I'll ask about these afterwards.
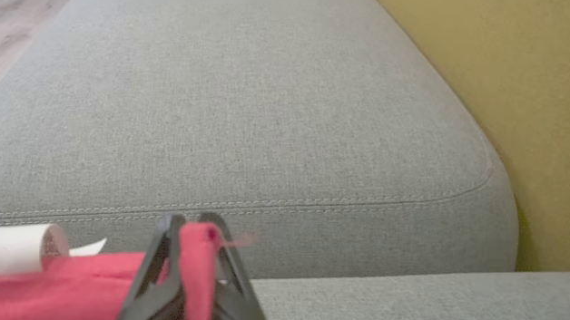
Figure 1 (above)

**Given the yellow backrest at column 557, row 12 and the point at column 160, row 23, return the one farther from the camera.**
the point at column 160, row 23

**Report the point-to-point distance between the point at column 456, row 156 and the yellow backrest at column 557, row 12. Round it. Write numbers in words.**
thirteen centimetres

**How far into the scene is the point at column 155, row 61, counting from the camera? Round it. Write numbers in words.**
forty-nine centimetres

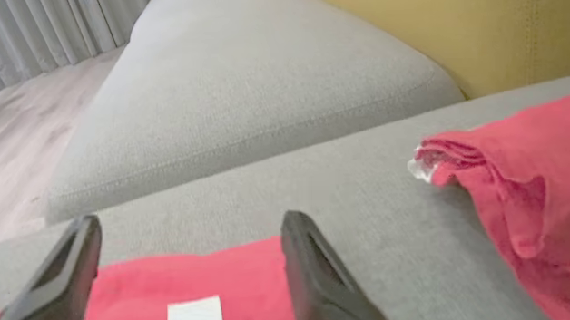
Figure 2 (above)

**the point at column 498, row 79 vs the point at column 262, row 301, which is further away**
the point at column 498, row 79

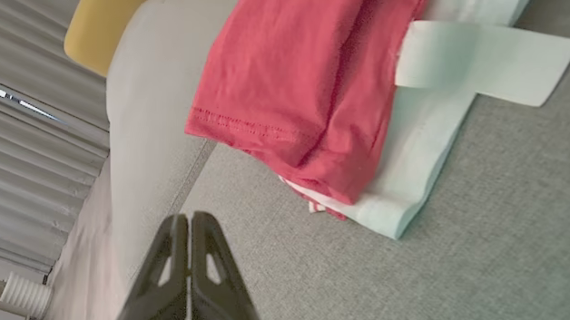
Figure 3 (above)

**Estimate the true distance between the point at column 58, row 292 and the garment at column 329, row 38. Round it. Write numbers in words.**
three hundred thirty-three centimetres

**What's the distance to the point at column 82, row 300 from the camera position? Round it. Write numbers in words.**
two hundred twenty-five centimetres

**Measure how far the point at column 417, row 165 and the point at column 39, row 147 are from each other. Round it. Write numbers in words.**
three hundred eighty-two centimetres

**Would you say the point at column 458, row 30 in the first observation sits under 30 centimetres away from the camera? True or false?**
false

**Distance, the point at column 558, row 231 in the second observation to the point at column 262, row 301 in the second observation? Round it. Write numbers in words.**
twelve centimetres

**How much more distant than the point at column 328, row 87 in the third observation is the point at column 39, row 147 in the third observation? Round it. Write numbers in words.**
three hundred nineteen centimetres

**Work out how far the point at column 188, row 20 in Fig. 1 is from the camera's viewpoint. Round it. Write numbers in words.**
fifty-nine centimetres

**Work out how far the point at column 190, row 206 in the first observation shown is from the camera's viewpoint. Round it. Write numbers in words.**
thirty-five centimetres

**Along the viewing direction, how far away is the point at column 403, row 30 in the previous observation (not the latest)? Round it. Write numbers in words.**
seventy-six centimetres

